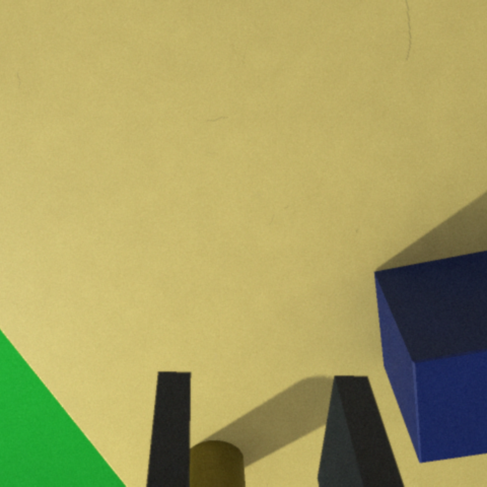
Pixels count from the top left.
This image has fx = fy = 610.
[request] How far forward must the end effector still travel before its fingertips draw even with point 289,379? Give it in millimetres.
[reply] 171 millimetres forward.
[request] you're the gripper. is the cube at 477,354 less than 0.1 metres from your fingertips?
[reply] nope
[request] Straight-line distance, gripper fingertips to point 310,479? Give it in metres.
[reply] 0.292 metres.
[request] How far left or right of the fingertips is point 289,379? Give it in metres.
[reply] My estimate is 0.037 metres to the right.
